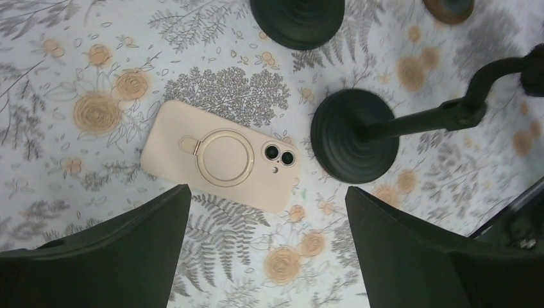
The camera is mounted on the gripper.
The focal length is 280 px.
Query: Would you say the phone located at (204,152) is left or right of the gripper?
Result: left
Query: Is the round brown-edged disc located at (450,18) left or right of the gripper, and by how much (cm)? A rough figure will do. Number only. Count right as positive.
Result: 25
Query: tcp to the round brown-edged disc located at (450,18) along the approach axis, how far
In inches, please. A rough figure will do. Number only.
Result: 12
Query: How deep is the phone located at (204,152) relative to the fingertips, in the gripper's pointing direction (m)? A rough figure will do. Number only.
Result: 0.10
